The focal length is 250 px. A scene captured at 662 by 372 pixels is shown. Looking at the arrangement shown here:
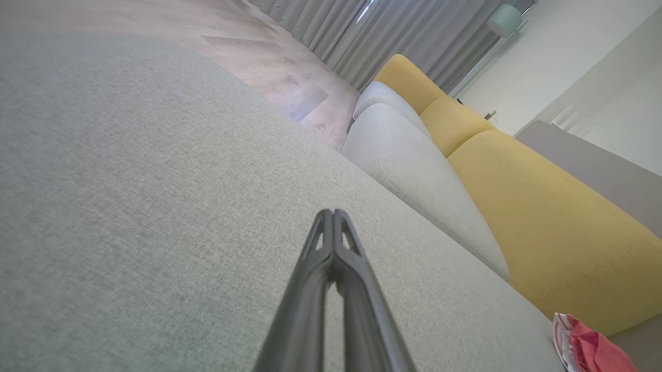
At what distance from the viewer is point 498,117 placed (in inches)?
78.80

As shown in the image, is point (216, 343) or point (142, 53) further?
point (142, 53)

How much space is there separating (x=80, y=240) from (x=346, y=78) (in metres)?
3.724

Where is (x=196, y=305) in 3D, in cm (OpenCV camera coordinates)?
(-7.2, 5.8, 13.4)

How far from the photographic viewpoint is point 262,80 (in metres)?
1.507

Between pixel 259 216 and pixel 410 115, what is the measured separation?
1.866 m

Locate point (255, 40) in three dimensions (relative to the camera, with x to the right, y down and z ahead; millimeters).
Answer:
(-602, -1266, 2010)

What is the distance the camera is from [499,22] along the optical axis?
2.500 metres

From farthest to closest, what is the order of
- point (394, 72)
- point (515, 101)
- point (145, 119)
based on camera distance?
1. point (394, 72)
2. point (515, 101)
3. point (145, 119)

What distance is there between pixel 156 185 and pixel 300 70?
2.394 metres

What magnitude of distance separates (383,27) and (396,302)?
12.069 feet

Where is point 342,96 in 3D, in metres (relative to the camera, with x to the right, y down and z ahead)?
(0.118, -1.023, 2.566)

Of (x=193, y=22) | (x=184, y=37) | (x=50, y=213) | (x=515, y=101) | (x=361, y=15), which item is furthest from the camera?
(x=361, y=15)

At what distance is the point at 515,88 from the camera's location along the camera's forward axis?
2041 mm

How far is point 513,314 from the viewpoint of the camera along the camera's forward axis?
1.244 ft

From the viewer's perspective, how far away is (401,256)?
11.35 inches

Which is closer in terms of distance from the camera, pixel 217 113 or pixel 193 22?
pixel 217 113

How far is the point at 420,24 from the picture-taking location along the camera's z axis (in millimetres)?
3033

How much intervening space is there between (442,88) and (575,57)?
70.64 inches

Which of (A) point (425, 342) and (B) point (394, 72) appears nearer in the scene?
(A) point (425, 342)

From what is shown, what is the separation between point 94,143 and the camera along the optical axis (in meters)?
0.160

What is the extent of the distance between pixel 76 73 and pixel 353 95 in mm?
3046

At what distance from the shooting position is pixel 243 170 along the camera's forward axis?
226 millimetres
